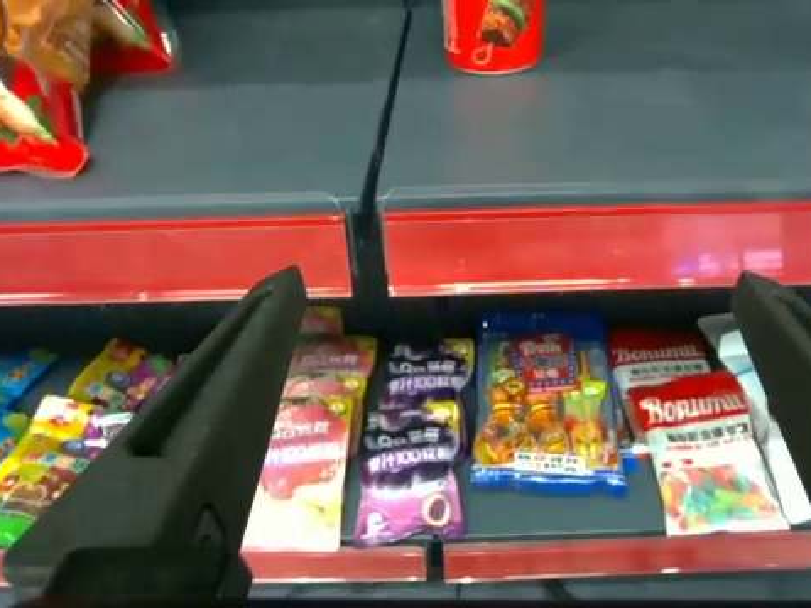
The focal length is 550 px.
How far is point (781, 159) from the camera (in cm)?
27.3
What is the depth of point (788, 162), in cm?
27.1
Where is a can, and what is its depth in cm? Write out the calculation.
Pixel: (490, 26)
Endpoints: (445, 37), (541, 37)
Apparent size = 541 − 445 = 96 px
True size ≈ 6.3 cm
Depth = focal length × true size / apparent size = 550 × 6.3 / 96 = 36.1 cm
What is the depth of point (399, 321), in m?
0.73
